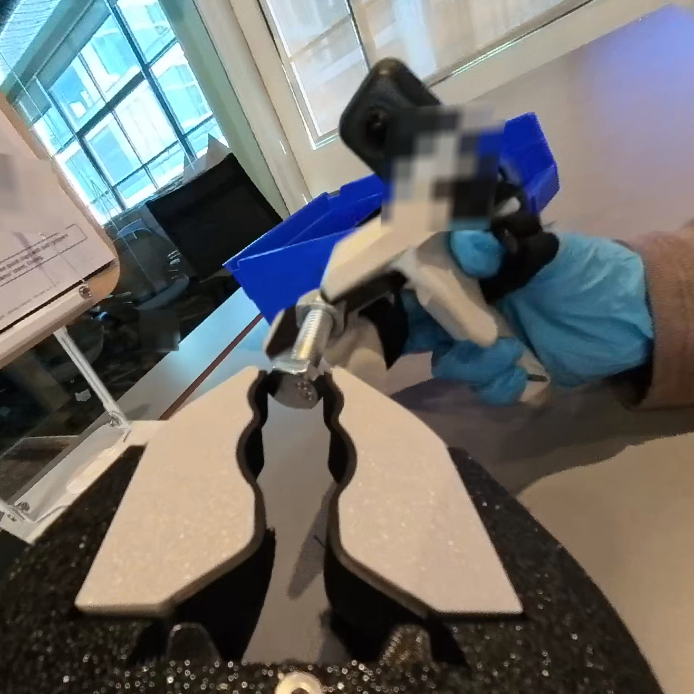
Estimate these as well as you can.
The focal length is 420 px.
Out of point (103, 52) and point (546, 475), which one is the farther away? -> Point (103, 52), it's more distant.
Compute the depth of point (38, 67) in camera coordinates. (Unit: inches) A rough figure will do. -> Somewhere near 189 inches.
Which is farther away in this picture, point (339, 418) or point (651, 343)? -> That's point (651, 343).
How far back from the lens is point (530, 267) in inches? A rough figure will do. -> Looks like 8 inches.
What's the camera's distance to point (248, 241) in inches? A rough figure will do. -> 69 inches.
